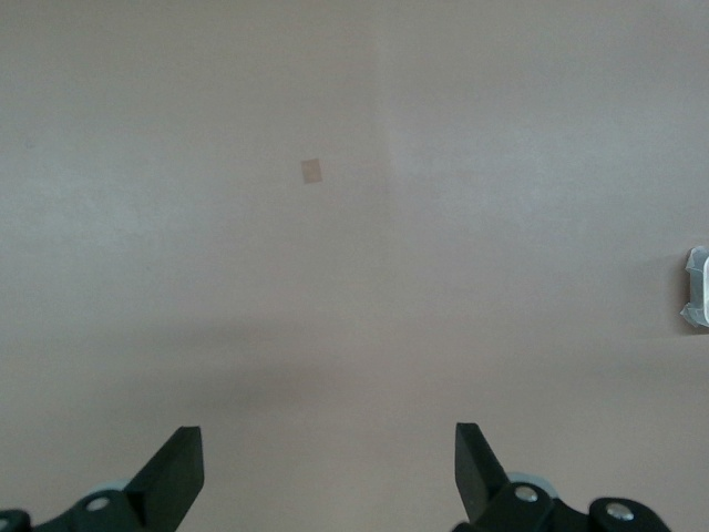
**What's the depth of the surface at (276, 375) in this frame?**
Roughly 0.571 m.

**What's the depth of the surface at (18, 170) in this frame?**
Roughly 0.561 m.

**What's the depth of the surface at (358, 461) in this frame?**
Roughly 0.576 m.

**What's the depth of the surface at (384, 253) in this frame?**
Roughly 0.556 m.

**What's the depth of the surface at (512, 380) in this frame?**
Roughly 0.563 m.

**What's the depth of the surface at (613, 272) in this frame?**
Roughly 0.550 m.

